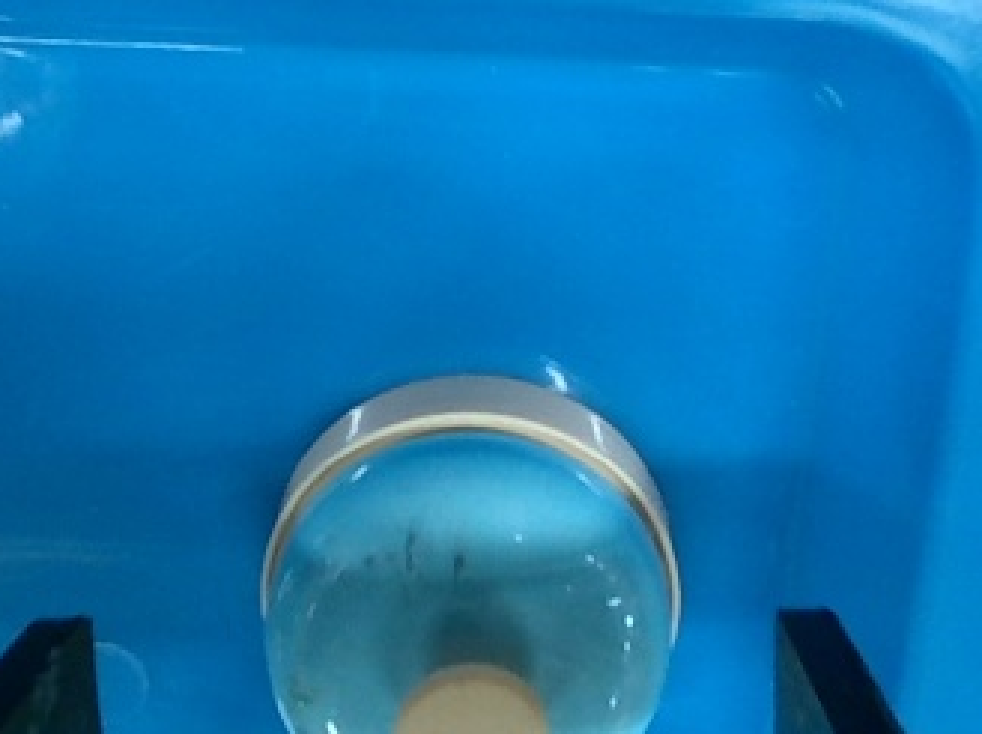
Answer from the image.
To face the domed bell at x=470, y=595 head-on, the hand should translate one centimetre right and one centimetre up.
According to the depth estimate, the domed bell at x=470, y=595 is fifteen centimetres from the camera.
